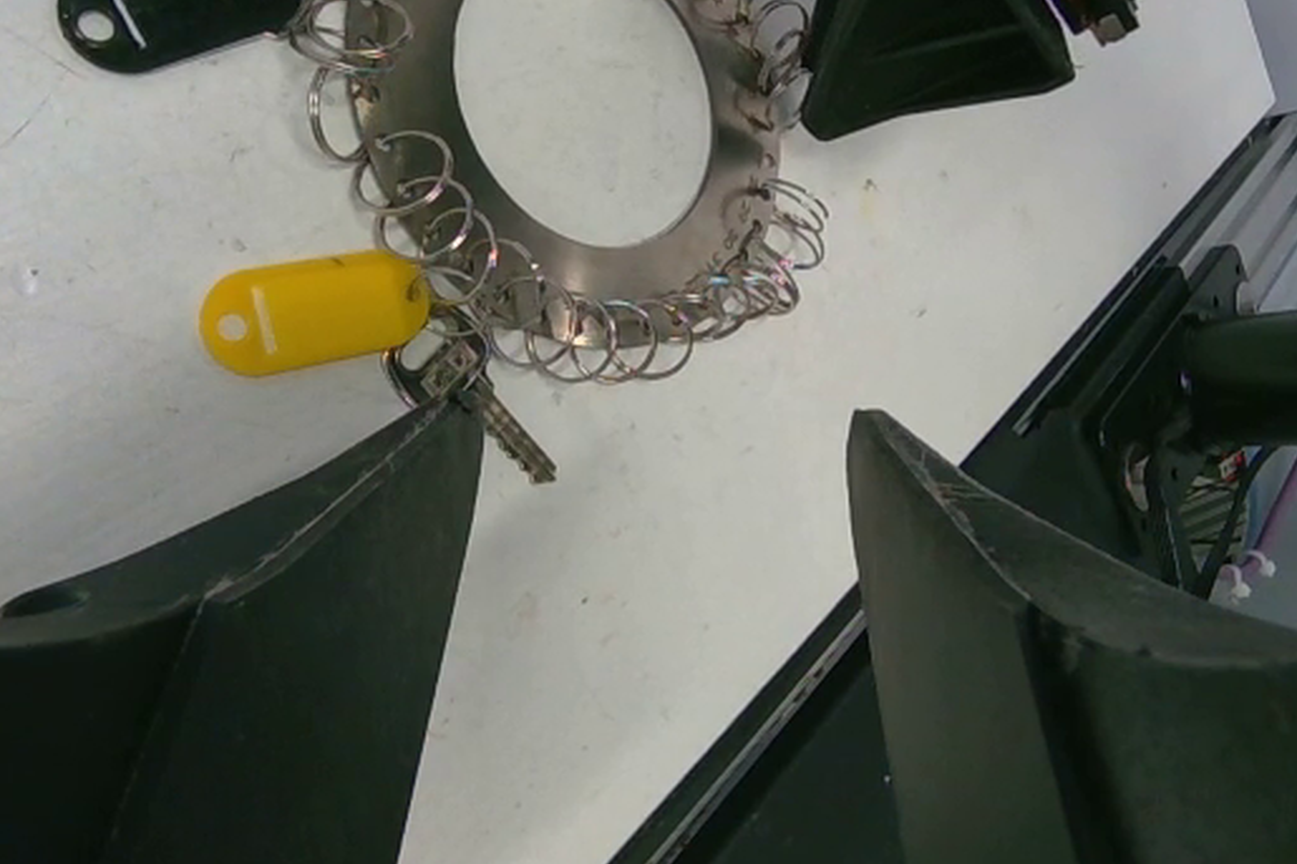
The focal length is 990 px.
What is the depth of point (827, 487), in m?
0.314
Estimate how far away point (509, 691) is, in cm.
23.3
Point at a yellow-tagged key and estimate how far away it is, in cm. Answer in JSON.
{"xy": [326, 311], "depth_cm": 20.7}
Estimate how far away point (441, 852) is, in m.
0.218
